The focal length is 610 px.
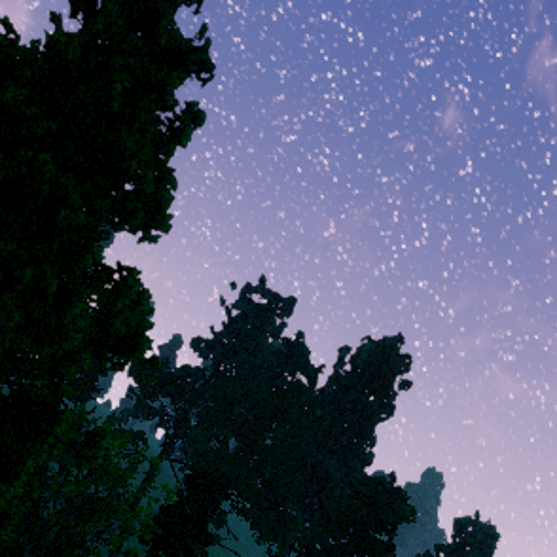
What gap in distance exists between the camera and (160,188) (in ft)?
54.0

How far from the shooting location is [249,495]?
78.8 metres

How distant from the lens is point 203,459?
7700 centimetres

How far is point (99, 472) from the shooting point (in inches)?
1967

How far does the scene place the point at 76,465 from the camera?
48.2 m

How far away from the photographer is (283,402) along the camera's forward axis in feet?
263

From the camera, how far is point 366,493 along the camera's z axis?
241ft

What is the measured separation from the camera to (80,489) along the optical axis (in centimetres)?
4834
